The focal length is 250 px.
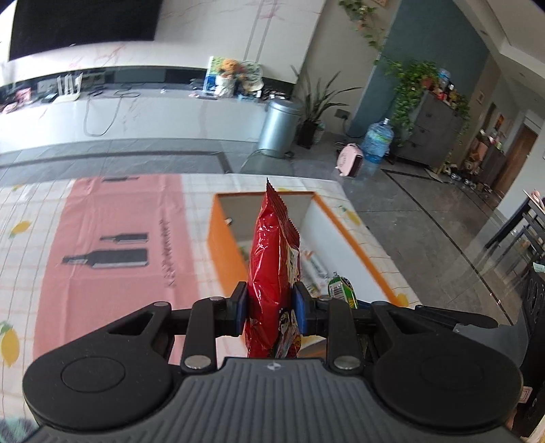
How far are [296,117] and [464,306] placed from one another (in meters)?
1.713

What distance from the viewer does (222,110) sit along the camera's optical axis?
168.1cm

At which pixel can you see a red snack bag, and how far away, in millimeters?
[272, 258], 129 millimeters

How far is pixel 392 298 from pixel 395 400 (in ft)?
1.214

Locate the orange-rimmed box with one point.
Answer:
[218,238]

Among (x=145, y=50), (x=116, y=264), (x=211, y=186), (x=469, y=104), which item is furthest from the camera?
(x=469, y=104)

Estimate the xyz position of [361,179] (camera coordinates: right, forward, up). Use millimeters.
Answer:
(754, 2054, 411)

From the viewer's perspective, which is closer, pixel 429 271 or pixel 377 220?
pixel 429 271

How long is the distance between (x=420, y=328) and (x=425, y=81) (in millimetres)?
3023

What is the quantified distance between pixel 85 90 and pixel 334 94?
2094 mm

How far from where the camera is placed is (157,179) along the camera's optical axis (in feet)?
1.950

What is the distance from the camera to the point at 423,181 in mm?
2659

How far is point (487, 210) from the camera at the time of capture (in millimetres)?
3010

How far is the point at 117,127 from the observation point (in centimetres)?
140.8

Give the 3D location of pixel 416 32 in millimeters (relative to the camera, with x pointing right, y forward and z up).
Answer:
(1510, 1754, 2063)

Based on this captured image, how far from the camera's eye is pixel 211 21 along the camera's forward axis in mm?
1345

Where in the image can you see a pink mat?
[112,245]

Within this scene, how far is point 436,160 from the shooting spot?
294.6 cm

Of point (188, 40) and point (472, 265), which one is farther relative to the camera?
point (472, 265)

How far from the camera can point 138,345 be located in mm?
61
